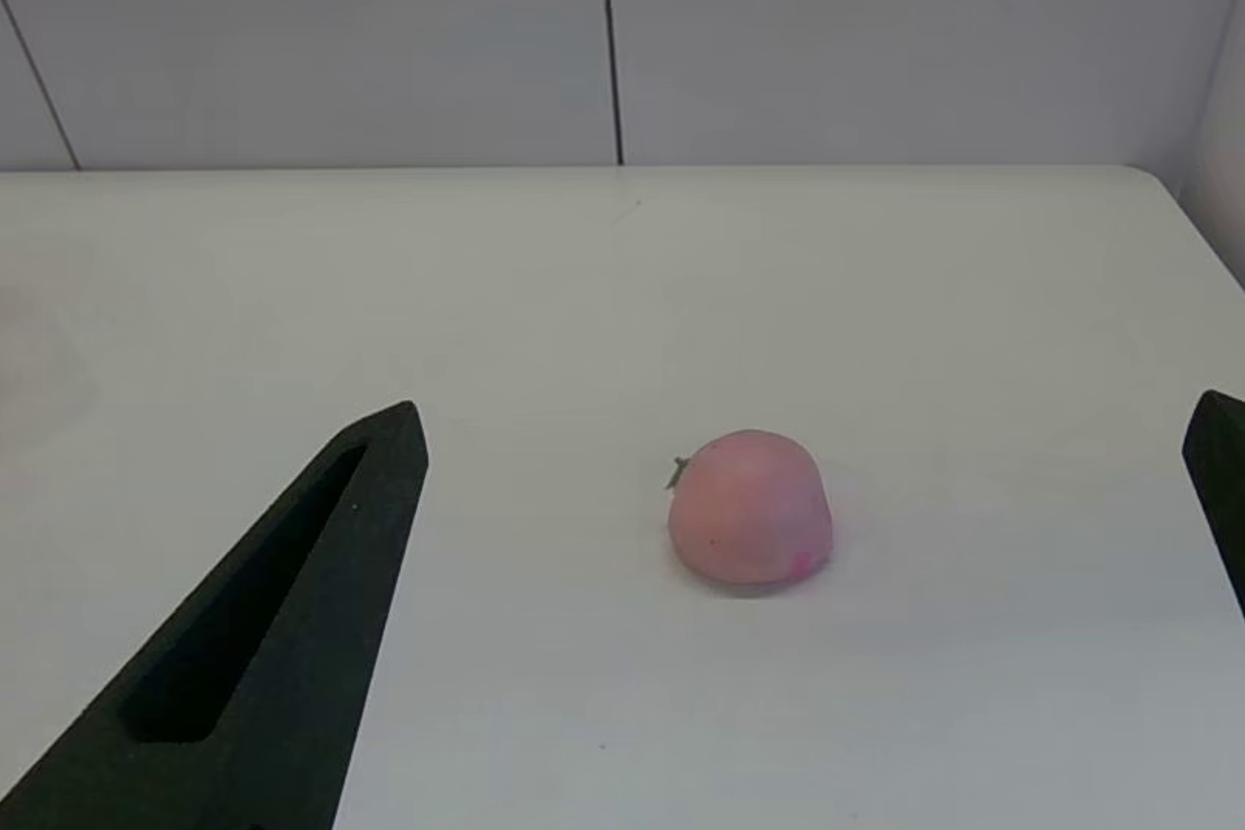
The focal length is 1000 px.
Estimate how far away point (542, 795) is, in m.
0.306
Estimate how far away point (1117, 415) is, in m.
0.451
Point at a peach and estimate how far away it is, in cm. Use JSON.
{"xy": [747, 506], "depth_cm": 34.5}
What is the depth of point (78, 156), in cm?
70.4
